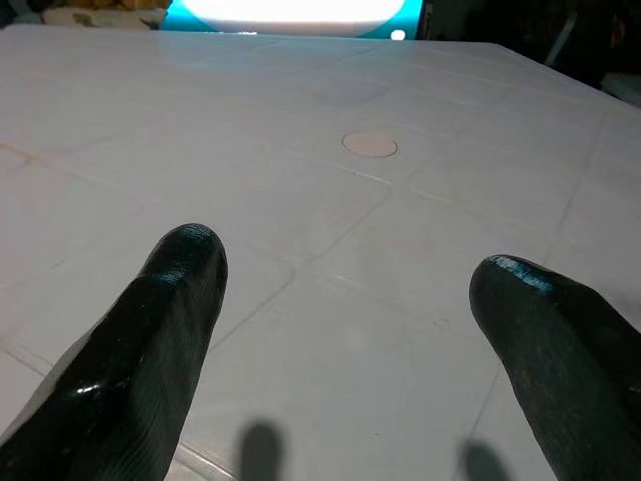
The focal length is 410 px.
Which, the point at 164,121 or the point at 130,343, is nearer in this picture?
the point at 130,343

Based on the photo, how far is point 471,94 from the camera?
46.8cm

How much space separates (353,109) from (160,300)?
0.363m

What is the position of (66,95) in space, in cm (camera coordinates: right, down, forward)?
(-23.4, -13.1, 36.8)

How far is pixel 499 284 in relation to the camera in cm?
9.2

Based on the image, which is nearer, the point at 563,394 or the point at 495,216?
the point at 563,394

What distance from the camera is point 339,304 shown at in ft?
0.656

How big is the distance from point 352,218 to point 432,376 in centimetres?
11.3

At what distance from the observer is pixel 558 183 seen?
1.025 ft

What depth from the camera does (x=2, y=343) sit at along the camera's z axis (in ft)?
0.543

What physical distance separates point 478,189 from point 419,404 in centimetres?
18.4

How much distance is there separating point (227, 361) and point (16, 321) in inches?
3.70

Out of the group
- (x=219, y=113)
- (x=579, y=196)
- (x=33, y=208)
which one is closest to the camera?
(x=33, y=208)

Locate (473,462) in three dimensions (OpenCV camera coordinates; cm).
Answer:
(5.4, 8.0, 14.6)

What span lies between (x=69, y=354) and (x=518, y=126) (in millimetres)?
432

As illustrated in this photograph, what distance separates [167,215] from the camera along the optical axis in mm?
242

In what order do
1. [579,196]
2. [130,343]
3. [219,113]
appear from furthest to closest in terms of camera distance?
[219,113]
[579,196]
[130,343]

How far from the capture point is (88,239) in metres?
0.220

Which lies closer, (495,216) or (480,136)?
(495,216)

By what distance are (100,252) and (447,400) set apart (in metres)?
0.183

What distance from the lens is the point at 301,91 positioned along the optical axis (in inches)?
16.87

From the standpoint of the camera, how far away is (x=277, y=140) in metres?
0.331

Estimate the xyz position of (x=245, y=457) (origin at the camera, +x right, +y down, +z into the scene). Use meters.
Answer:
(-0.027, 0.075, 0.141)
